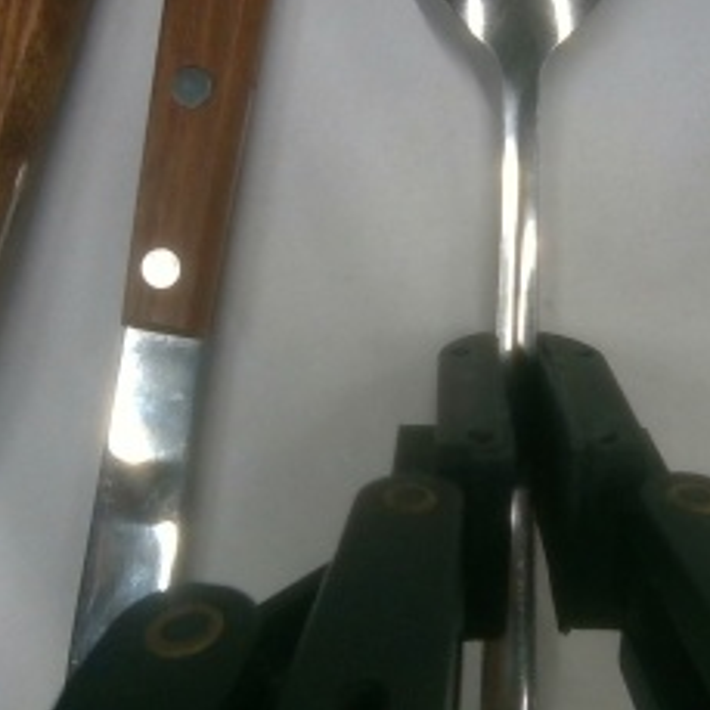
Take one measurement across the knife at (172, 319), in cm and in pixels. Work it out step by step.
Actual size ≈ 1.3 cm
Edges: (124, 312), (210, 325)
Apparent size = √((210 - 124)² + (325 - 312)²) = 87 px
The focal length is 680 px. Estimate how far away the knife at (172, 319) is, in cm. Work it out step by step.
Depth = focal length · actual size / apparent size = 680 · 1.3 / 87 = 10.2 cm
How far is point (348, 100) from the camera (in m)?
0.108
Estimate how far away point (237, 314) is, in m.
0.110
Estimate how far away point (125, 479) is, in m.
0.106
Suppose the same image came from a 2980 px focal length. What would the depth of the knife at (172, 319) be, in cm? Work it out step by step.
Depth = focal length · actual size / apparent size = 2980 · 1.3 / 87 = 44.5 cm
